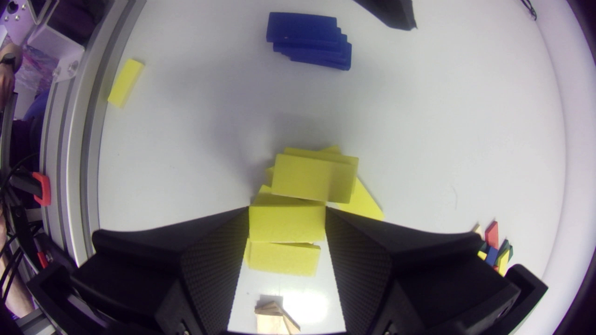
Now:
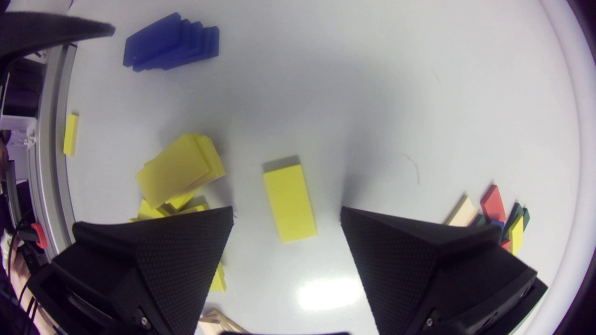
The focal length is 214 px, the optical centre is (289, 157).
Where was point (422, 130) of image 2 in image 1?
[464, 173]
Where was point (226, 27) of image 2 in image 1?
[360, 50]
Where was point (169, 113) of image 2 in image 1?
[291, 104]
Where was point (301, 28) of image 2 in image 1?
[410, 75]
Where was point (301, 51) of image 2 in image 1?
[409, 94]
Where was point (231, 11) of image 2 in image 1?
[360, 36]
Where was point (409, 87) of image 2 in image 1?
[463, 141]
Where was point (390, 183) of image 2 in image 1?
[441, 205]
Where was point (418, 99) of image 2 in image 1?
[466, 151]
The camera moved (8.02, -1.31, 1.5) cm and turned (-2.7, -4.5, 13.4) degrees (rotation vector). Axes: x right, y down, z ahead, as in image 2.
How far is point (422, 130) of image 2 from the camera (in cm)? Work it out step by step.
Match in image 1: (464, 173)
Lens distortion: too large to triangulate
Estimated depth ≈ 11.2 cm
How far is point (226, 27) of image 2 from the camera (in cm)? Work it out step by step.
Match in image 1: (360, 50)
Lens distortion: too large to triangulate
Estimated depth ≈ 11.6 cm
